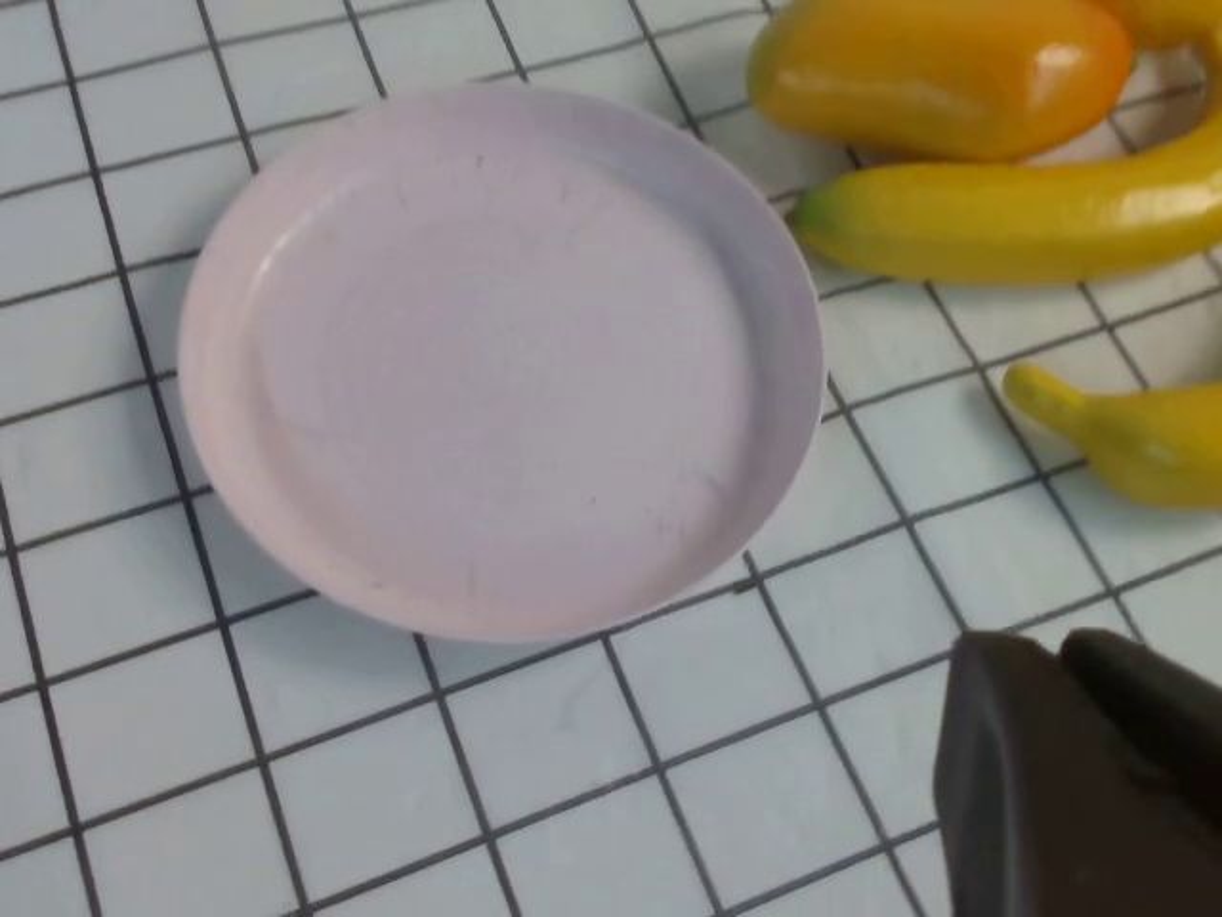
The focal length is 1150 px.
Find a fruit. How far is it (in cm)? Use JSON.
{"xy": [982, 81], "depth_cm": 35.3}
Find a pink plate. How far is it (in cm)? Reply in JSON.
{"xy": [503, 354], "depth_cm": 36.0}
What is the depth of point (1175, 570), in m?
0.339
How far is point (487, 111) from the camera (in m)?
0.383
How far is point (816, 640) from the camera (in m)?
0.329
